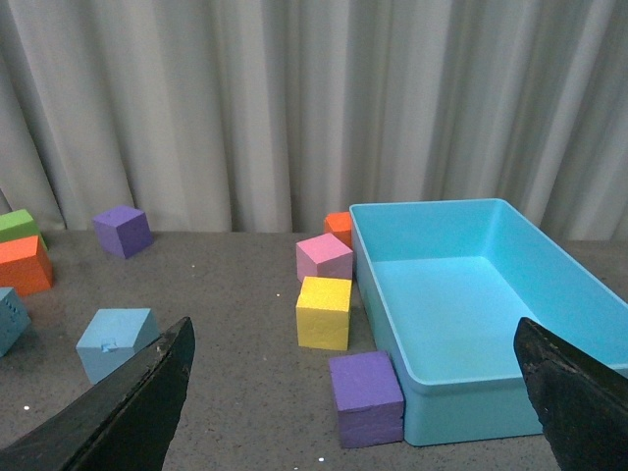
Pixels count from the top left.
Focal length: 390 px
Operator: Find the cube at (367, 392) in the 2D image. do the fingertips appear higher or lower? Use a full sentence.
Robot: In the 2D image, the fingertips appear higher than the cube at (367, 392).
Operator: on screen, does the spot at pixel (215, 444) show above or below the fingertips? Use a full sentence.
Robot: The spot at pixel (215, 444) appears below the fingertips in the photo.
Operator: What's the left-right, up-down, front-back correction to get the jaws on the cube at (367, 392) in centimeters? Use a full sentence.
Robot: For the tool tip to get to the cube at (367, 392), move it 3.8 centimetres right, 21.9 centimetres down and 15.5 centimetres forward.
